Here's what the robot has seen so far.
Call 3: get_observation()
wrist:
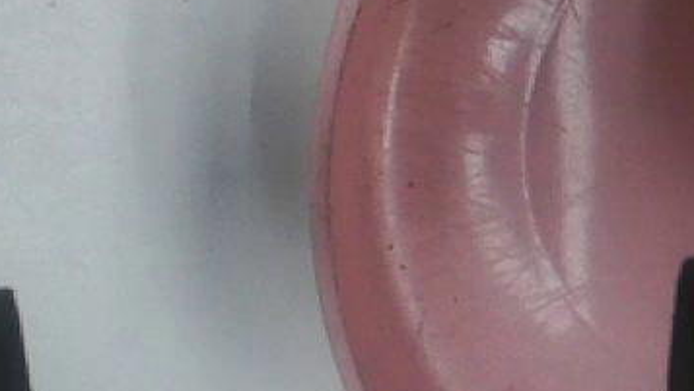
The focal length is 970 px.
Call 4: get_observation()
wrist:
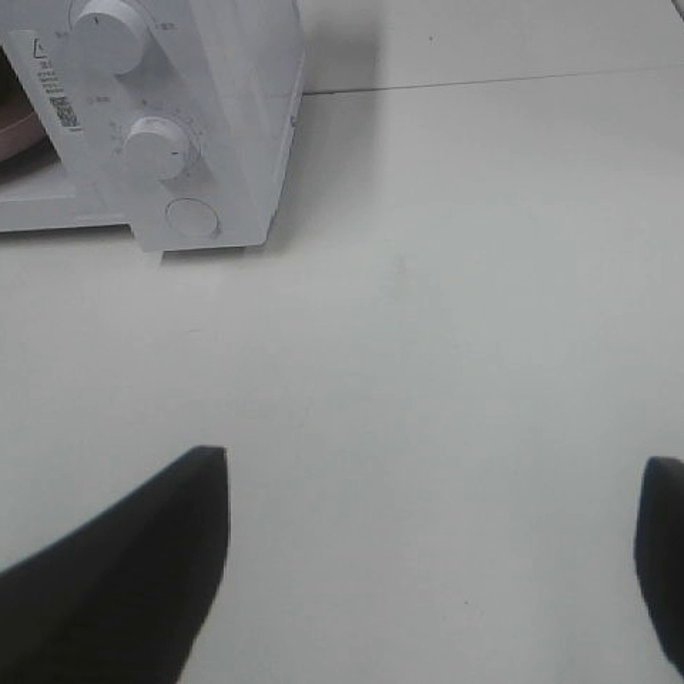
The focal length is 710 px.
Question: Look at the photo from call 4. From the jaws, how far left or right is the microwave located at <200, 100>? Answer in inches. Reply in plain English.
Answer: I'd say 5.6in to the left.

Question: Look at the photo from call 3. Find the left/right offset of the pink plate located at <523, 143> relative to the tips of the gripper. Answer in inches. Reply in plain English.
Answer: Close to 1.5in to the right.

